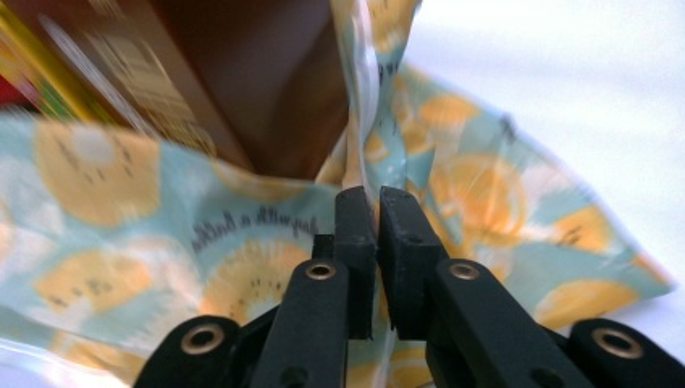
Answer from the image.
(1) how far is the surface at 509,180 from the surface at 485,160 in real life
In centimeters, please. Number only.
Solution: 1.5
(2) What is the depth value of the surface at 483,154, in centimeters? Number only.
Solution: 17.7
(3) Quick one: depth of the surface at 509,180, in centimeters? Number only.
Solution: 16.7
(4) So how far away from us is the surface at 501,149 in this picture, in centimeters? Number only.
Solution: 17.7
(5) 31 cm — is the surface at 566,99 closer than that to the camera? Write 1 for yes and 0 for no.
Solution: 1
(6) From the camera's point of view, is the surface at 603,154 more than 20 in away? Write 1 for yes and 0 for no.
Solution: 0
